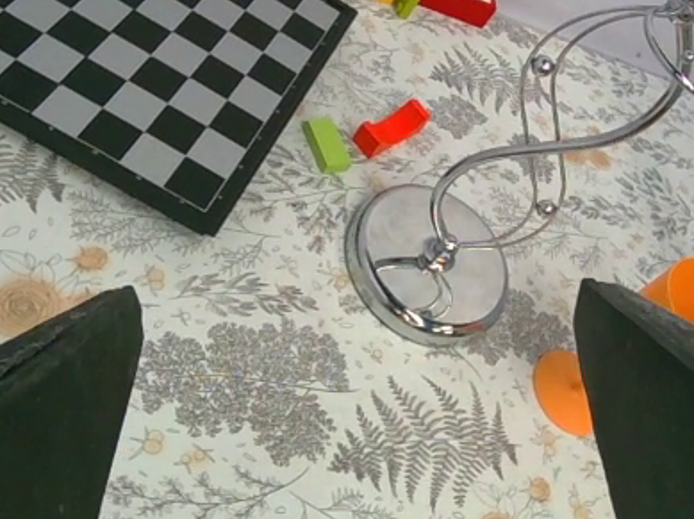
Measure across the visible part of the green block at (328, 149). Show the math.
Physical size ~ 5.3 cm
Edge pixels: (317, 118), (337, 172)
Size in the image = sqrt((337 - 317)**2 + (172 - 118)**2) = 58 px
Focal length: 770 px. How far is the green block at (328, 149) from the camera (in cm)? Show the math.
Distance from the camera = focal length * physical size / size in the image = 770 * 5.3 / 58 = 70.4 cm
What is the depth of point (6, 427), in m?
0.093
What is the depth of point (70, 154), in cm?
53.8
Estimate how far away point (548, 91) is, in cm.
86.6
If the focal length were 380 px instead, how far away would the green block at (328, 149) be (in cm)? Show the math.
Distance from the camera = focal length * physical size / size in the image = 380 * 5.3 / 58 = 34.7 cm
